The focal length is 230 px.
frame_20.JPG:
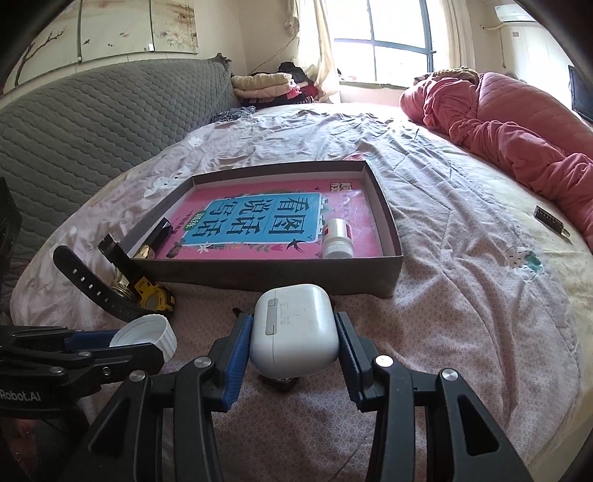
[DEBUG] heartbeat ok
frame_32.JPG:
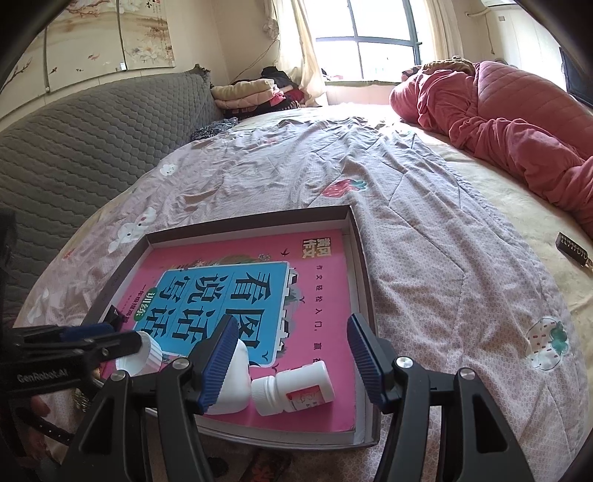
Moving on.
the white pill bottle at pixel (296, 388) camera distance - 113mm
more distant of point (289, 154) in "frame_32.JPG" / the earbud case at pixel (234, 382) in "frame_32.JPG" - Point (289, 154) in "frame_32.JPG"
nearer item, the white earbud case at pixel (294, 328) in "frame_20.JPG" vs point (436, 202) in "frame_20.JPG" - The white earbud case at pixel (294, 328) in "frame_20.JPG"
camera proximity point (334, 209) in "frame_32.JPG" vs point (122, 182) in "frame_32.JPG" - Point (334, 209) in "frame_32.JPG"
